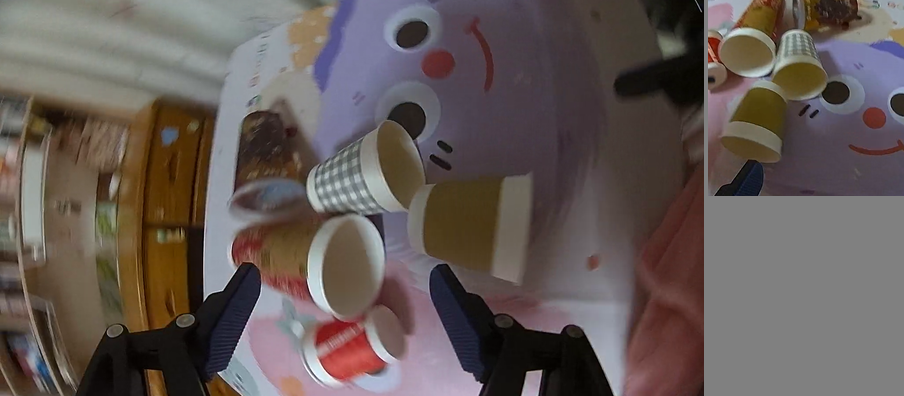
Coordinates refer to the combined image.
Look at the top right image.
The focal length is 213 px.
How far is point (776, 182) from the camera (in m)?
0.268
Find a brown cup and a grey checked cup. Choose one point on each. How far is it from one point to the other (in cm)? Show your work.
Brown cup: at (756, 119), depth ≈ 24.1 cm
Grey checked cup: at (799, 64), depth ≈ 28.0 cm
Offset in the image plane ≈ 8.6 cm
Depth offset = 28.0 - 24.1 = 3.9 cm
Total distance = √(offset in the image plane² + depth offset²) = √(8.6² + 3.9²) = 9.4 cm
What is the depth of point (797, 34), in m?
0.325
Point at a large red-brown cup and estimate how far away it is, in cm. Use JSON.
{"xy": [755, 36], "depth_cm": 27.3}
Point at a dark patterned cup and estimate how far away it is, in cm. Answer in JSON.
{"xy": [829, 6], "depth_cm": 35.5}
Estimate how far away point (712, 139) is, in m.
0.287
